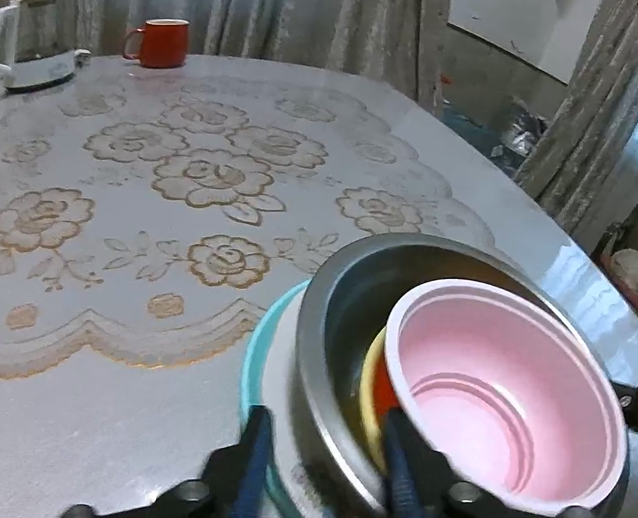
From the table at (12, 378), how far is the pink bowl at (507, 397)? No need to be exact. Reply in plain English. Answer: Just about 26 centimetres.
What is the distance between the red-and-yellow bowl at (373, 385) and the red mug at (161, 42), measured point to point? No need to be exact. Reply in plain English. Answer: It's about 69 centimetres.
From where the camera is, is the table at (12, 378) the more distant one compared to the red mug at (161, 42)? Answer: No
How far back from the lens is the pink bowl at (507, 397)? No need to be exact. Reply in plain English. Answer: Maybe 17 centimetres.
Out of the red-and-yellow bowl at (373, 385) and point (437, 47), which one is the farther away? Reply in plain English. Answer: That's point (437, 47).
What depth would a depth sensor at the camera report for point (199, 79)? No need to be exact. Reply in plain English. Answer: Approximately 58 centimetres.
What is the distance between the camera and point (385, 97)? No need to be exact. Reply in plain English. Answer: Depth: 76 centimetres.
Which has the larger distance to the camera, point (635, 460) or point (145, 468)? Reply in plain English. Answer: Point (635, 460) is further away.
